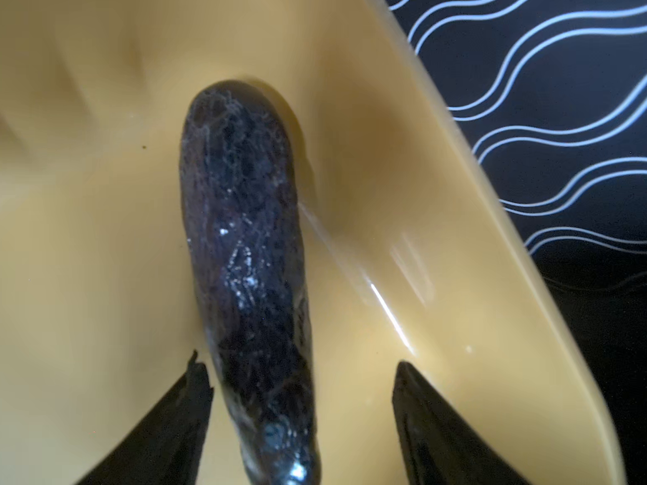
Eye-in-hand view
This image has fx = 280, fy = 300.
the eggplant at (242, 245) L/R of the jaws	left
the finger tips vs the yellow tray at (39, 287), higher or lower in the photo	lower
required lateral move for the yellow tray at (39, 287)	left
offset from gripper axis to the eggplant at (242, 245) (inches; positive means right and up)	[-0.7, 1.7]
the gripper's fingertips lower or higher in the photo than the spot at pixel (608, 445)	higher
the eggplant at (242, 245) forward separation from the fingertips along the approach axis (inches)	0.4
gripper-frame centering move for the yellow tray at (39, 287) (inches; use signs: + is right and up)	[-3.4, 1.1]
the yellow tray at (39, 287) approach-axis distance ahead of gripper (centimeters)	1.1
